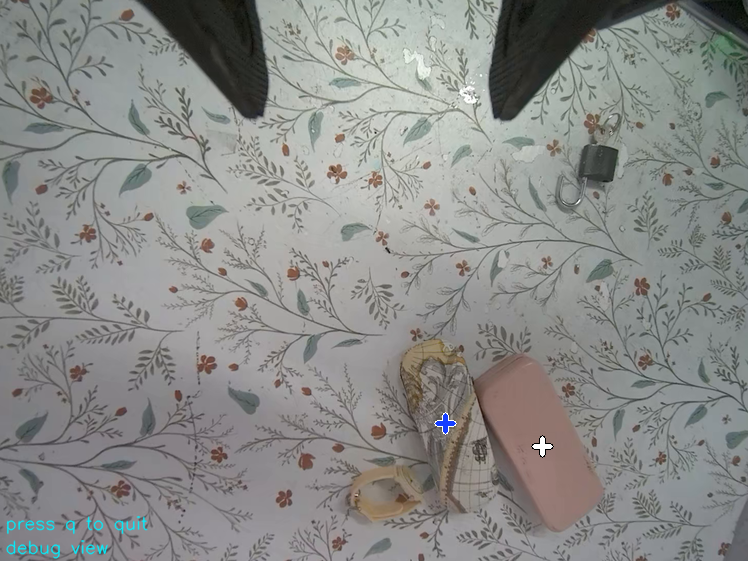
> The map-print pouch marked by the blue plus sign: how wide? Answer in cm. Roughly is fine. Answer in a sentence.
The true width of the map-print pouch marked by the blue plus sign is 6 centimeters.
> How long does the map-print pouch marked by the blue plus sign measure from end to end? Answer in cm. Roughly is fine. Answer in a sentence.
A ruler laid along the map-print pouch marked by the blue plus sign would read about 16 centimeters.
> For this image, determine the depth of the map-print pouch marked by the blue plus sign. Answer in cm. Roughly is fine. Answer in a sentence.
The estimated depth of the map-print pouch marked by the blue plus sign from the camera is 31 centimeters.
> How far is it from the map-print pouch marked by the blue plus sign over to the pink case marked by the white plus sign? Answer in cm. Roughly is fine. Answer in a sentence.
Going straight from the map-print pouch marked by the blue plus sign to the pink case marked by the white plus sign covers 10 centimeters.
